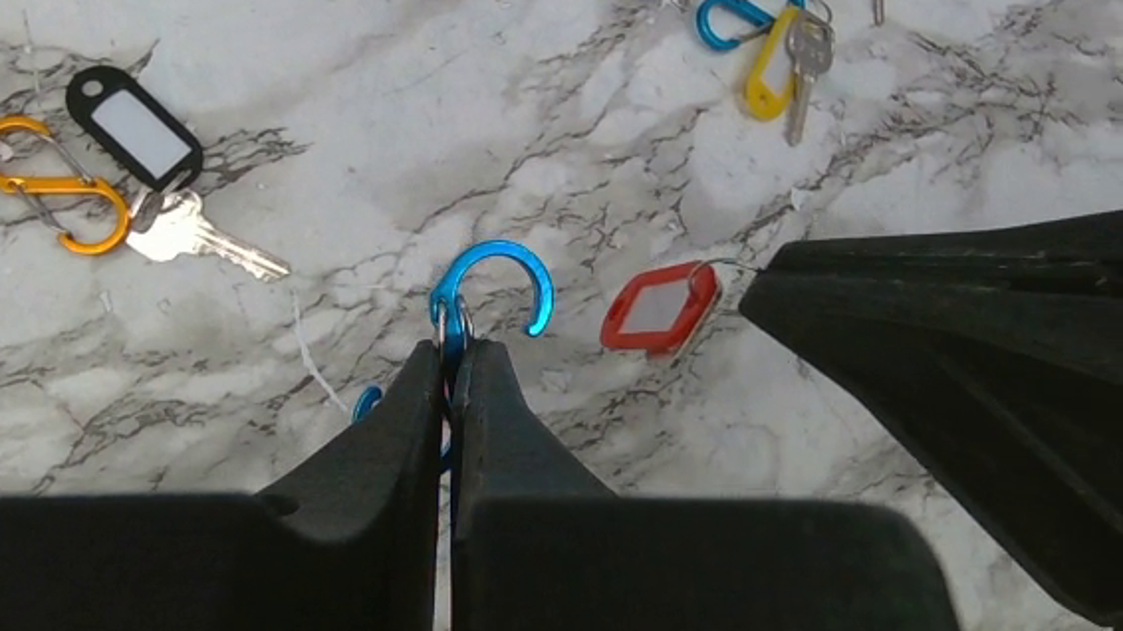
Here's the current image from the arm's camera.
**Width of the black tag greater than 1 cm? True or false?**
True

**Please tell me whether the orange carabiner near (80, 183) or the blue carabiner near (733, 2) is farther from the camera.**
blue carabiner

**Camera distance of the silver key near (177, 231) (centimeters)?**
24.5

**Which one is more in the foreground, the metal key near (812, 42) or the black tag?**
black tag

